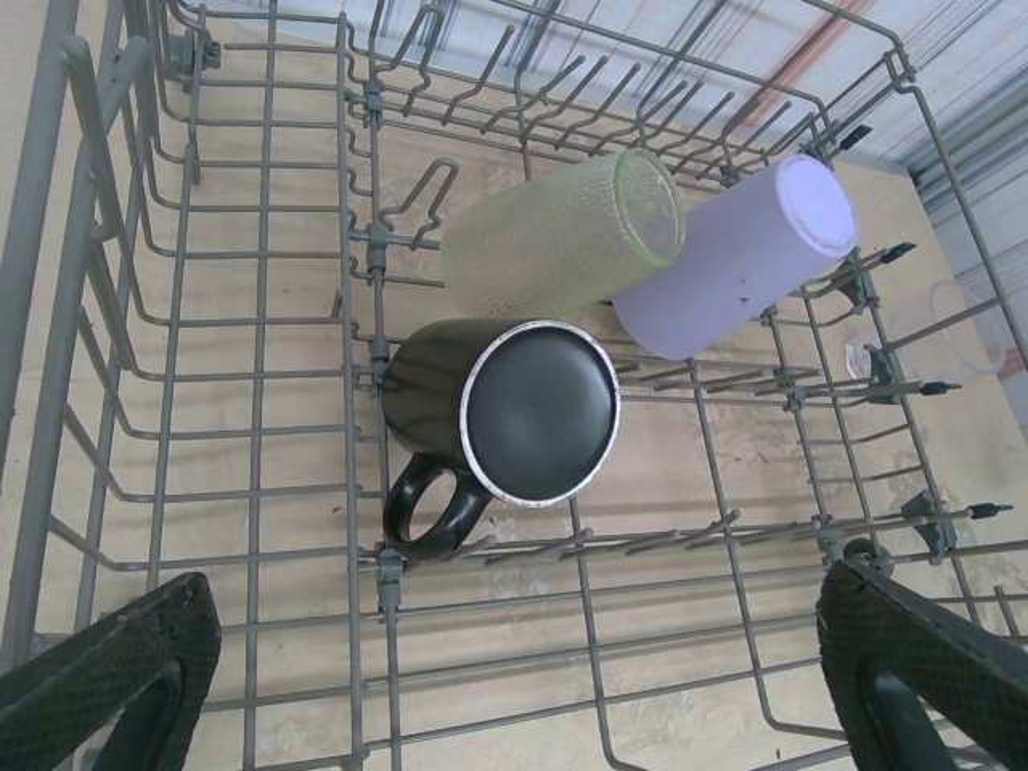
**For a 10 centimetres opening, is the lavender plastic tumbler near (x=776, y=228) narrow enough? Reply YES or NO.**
YES

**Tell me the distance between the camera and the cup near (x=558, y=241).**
29.9 centimetres

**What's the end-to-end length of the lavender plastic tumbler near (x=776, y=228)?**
14.4 centimetres

